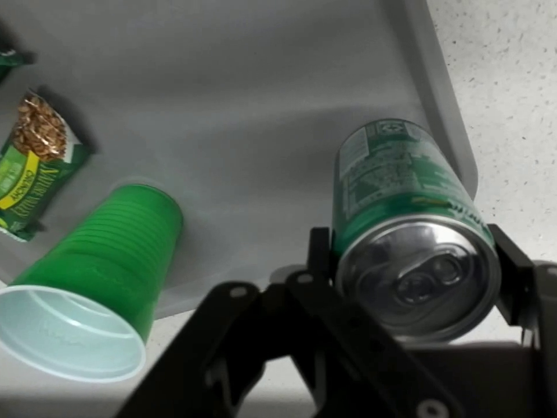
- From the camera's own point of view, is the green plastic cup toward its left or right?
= left
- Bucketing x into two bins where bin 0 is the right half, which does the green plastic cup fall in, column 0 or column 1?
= column 1
